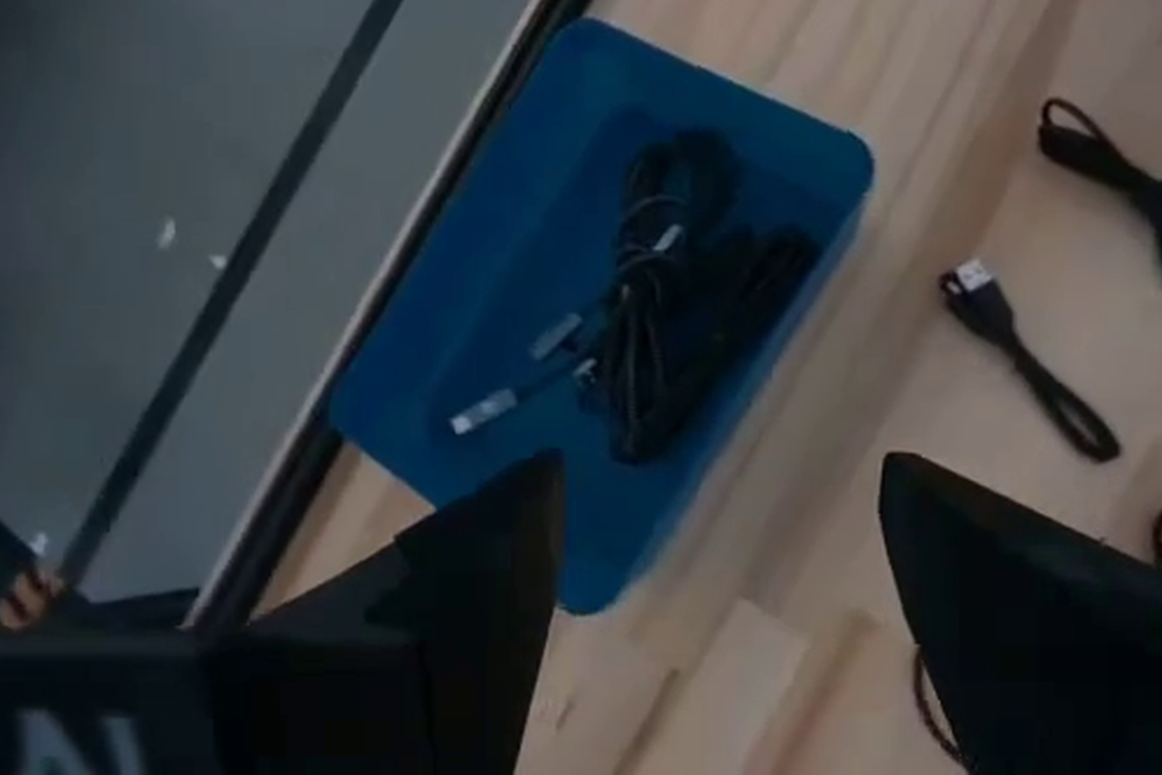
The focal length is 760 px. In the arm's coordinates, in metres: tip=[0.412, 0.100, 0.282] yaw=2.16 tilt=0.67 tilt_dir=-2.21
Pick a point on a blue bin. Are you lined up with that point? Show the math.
Blue bin: pixel (512, 264)
Where the gripper would land, going straight down: (838, 548)
Offset right in the picture ≈ -0.180 m
Offset up in the picture ≈ 0.168 m
Picture right, in the arm's axes = (cos(yaw), sin(yaw)) = (cos(2.16), sin(2.16)) = (-0.556, 0.831)
Picture up, in the arm's axes = (-sin(yaw), cos(yaw)) = (-0.831, -0.556)
Move = offset right × picture right + offset up × picture up = -0.180 × (-0.556, 0.831) + 0.168 × (-0.831, -0.556) = (-0.040, -0.243) m
Target = tip + move = (0.412, 0.100) + (-0.040, -0.243) = (0.372, -0.143) m
Distance to move = √((-0.040)² + (-0.243)²) = 0.246 m
Lined up (within 0.02 m)? 0.246 ≥ 0.02, so no
